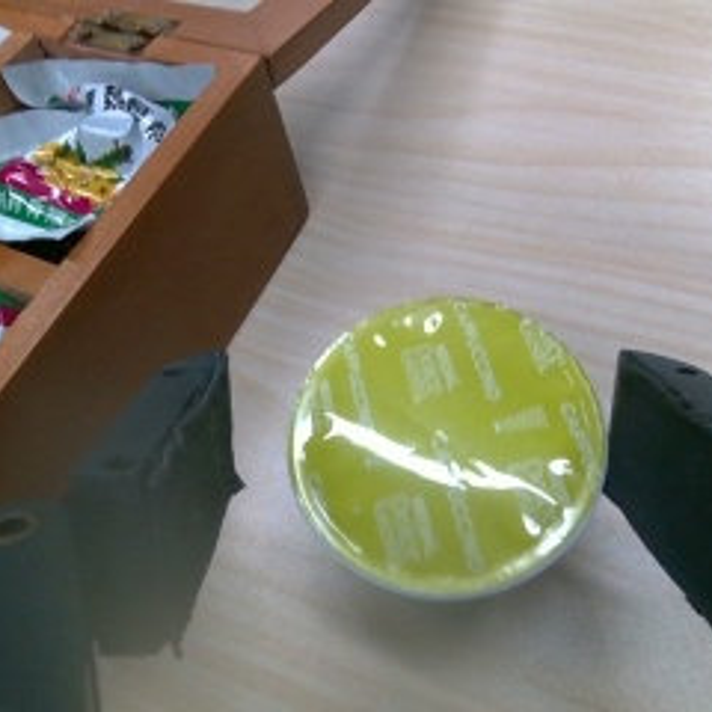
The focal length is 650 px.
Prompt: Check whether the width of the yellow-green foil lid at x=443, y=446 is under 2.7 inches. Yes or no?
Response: yes

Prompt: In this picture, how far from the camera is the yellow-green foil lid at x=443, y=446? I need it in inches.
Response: 3.5 inches

